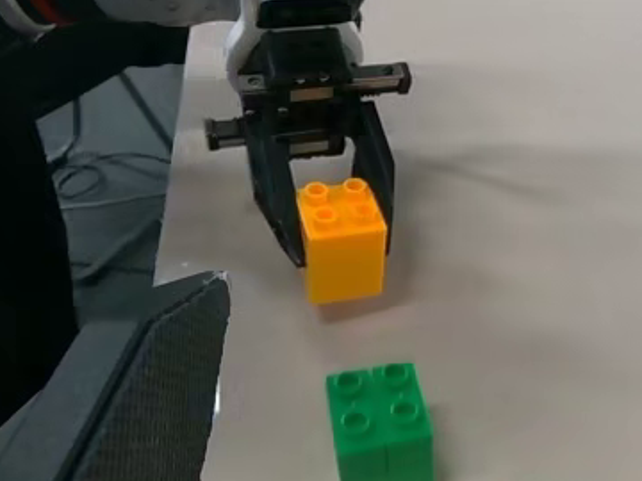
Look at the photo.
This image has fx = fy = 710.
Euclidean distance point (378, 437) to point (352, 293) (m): 0.082
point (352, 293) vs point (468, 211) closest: point (352, 293)
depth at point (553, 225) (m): 0.332
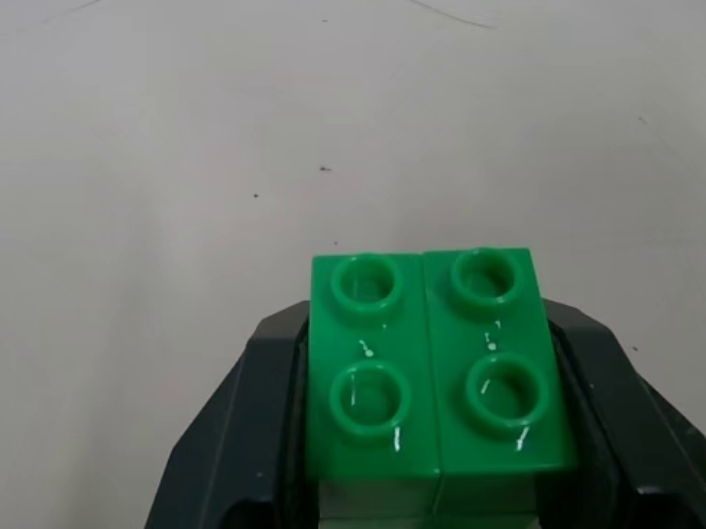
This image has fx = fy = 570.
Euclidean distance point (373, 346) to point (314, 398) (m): 0.010
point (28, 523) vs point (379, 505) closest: point (379, 505)
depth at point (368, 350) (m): 0.074
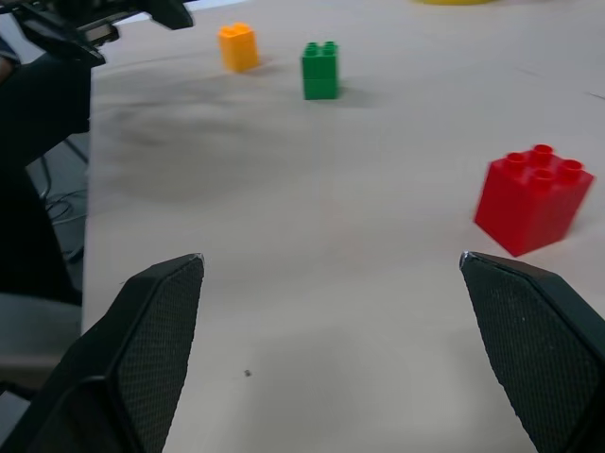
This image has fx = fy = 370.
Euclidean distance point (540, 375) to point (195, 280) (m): 0.076
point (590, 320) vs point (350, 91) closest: point (590, 320)
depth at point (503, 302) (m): 0.082
